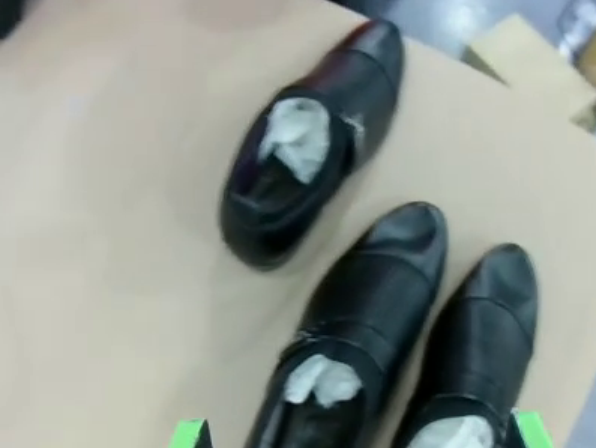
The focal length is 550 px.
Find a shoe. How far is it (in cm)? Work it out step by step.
Pixel: (337, 375)
Opposite edges: (296, 333), (395, 382)
Size in pixels = sqrt((395 - 296)^2 + (382 - 333)^2) = 110 px
True size: about 7.6 cm
Distance from the camera = focal length * true size / size in pixels = 550 * 7.6 / 110 = 38.0 cm
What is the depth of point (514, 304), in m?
0.429
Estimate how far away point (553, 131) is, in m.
0.516
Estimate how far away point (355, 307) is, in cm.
38.6
